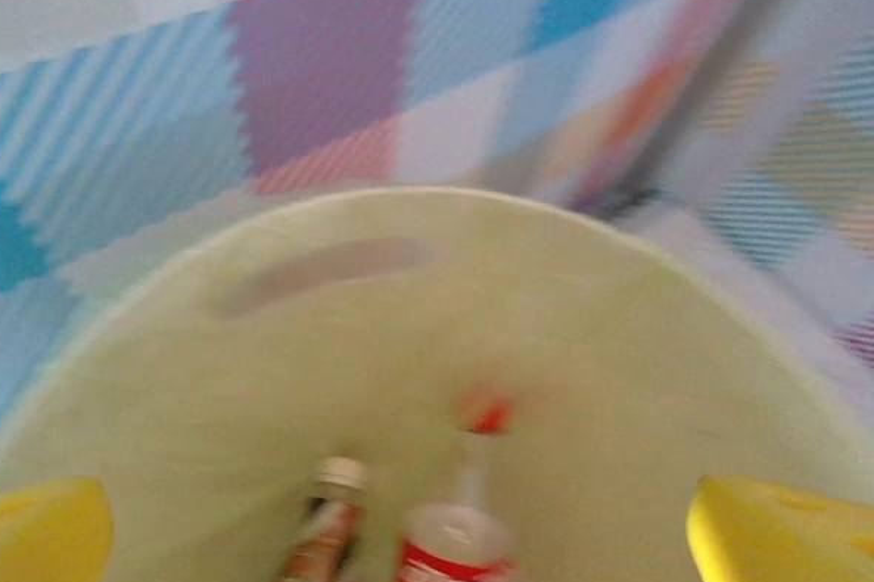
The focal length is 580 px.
[request] Suppose I rotate this shot 90° counterclockwise to make it portrait. Will the brown bottle @ x=317, y=559 sit higher or lower in the frame than the red-labelled bottle @ x=454, y=578? Return JSON.
[reply] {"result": "lower"}
[request] If you extend the line from the red-labelled bottle @ x=454, y=578 through the brown bottle @ x=317, y=559 beyond the brown bottle @ x=317, y=559, does it keep heading right or left horizontally? Return JSON.
[reply] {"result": "left"}
